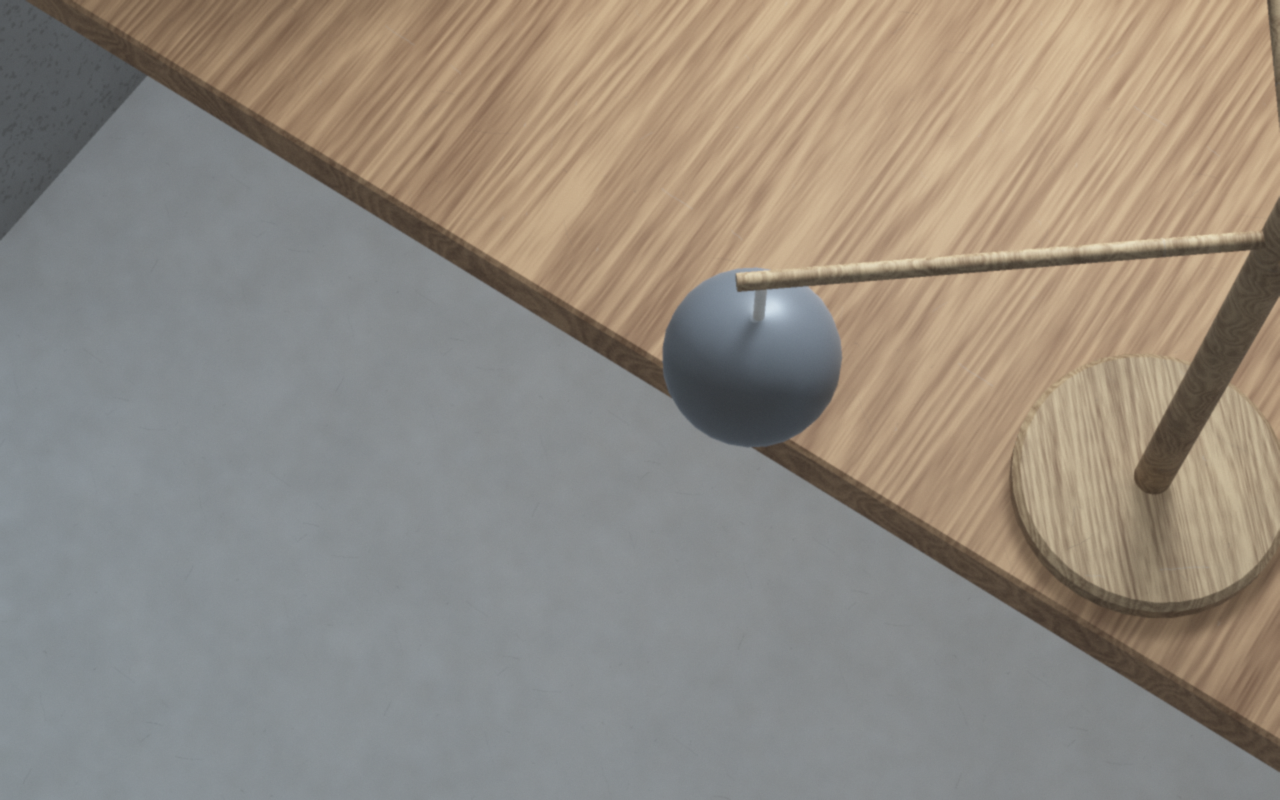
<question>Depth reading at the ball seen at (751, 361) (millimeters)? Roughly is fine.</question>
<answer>It's about 709 mm away.</answer>
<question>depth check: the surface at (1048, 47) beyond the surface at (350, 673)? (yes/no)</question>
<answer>No</answer>
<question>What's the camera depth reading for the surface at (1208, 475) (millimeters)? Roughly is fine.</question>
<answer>Estimated at 889 mm.</answer>
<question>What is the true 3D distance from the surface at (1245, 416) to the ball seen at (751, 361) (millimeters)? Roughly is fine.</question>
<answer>Roughly 287 mm.</answer>
